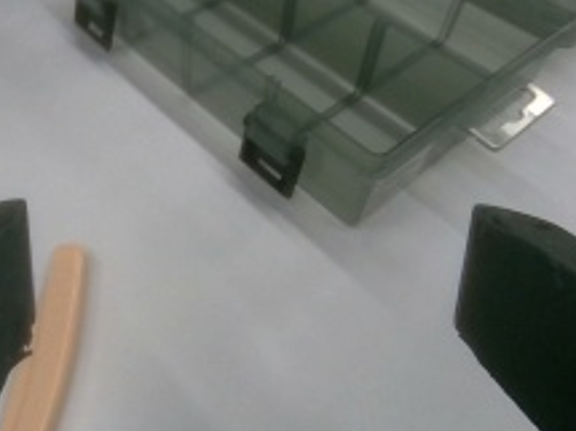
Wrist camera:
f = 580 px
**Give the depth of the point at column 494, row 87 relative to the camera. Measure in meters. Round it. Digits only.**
0.23

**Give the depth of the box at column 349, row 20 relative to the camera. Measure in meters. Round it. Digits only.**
0.25

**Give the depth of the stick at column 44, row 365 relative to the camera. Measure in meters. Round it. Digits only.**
0.17

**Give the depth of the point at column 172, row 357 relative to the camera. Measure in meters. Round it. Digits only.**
0.19

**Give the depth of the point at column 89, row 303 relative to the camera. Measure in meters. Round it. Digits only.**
0.19

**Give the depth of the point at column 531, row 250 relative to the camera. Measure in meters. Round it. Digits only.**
0.09

